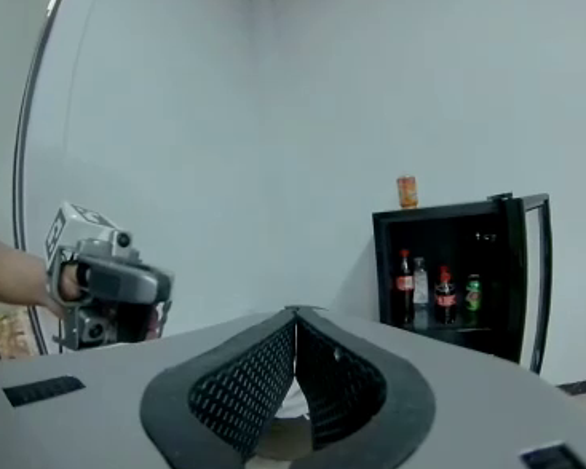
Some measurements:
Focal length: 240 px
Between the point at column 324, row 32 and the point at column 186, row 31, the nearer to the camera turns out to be the point at column 186, row 31.
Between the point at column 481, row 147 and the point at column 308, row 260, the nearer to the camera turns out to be the point at column 481, row 147.
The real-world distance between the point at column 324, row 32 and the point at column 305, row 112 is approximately 49 centimeters.
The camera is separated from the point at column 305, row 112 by 115 centimeters.
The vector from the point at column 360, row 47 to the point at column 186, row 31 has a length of 86 centimeters.
